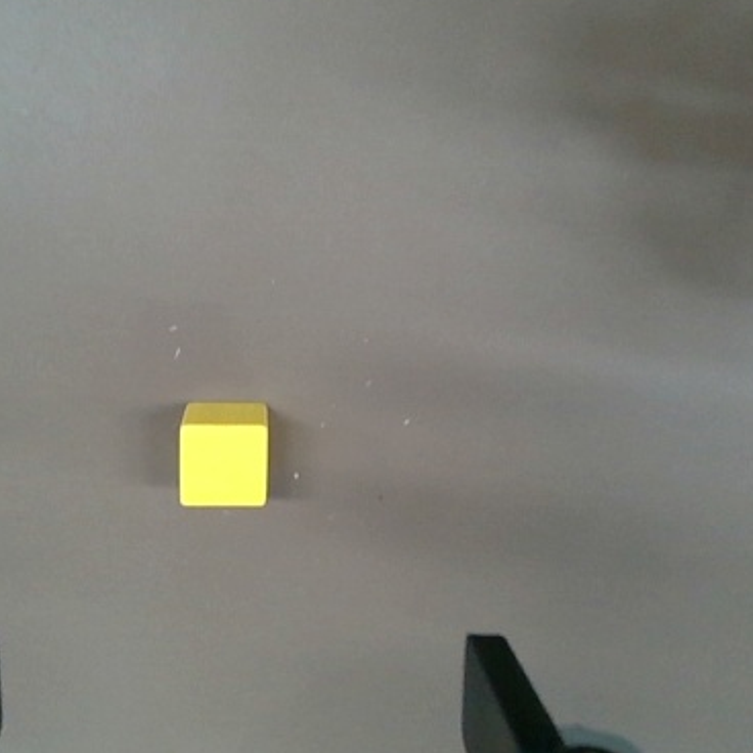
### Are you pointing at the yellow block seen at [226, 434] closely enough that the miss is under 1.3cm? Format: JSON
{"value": false}

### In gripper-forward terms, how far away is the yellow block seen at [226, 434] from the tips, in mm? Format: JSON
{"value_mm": 282}

